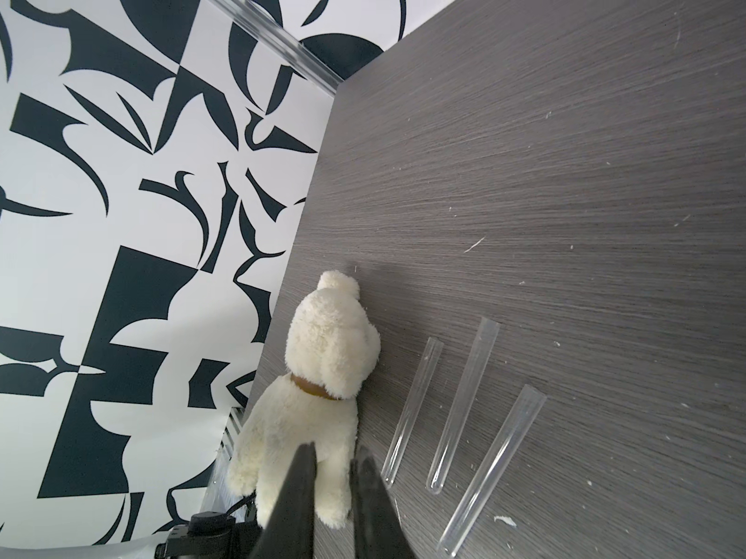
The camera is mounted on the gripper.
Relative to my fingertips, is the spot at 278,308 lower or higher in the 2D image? higher
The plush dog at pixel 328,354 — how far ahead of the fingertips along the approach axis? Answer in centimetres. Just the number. 18.4
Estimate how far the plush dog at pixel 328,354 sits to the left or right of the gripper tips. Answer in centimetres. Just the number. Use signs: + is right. -1.9
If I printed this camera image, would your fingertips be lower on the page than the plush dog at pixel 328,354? yes
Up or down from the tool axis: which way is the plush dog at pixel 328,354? down
